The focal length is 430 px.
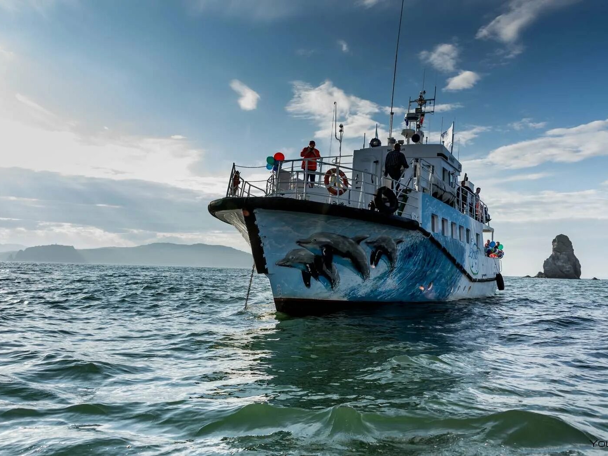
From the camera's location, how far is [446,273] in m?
14.5

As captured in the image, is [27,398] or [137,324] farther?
[137,324]

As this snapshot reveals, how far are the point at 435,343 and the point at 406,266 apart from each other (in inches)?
169

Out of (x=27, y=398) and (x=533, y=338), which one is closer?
(x=27, y=398)

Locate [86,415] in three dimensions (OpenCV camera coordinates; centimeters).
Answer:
(-208, 179, 416)

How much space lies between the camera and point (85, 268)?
264 feet

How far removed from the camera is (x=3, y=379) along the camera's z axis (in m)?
5.34

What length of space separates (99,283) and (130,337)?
22655 mm

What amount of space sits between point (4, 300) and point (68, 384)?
13639 millimetres

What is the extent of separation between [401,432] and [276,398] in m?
1.49

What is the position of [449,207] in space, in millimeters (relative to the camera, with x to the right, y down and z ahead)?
(5008, -706, 14802)

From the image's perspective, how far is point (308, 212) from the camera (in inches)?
401

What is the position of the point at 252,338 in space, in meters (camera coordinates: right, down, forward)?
(-1.03, 2.23, 8.76)

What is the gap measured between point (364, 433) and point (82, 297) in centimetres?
1790

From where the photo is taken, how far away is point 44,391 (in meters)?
4.92

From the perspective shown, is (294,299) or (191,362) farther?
(294,299)

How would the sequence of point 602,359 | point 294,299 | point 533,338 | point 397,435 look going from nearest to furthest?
point 397,435, point 602,359, point 533,338, point 294,299

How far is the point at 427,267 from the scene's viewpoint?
43.2 ft

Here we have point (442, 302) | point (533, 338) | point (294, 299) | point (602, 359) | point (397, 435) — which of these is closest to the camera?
point (397, 435)

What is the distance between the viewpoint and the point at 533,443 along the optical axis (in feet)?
11.6

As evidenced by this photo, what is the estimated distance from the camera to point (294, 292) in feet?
36.0

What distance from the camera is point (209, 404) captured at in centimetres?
448

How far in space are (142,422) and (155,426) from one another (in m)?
0.19
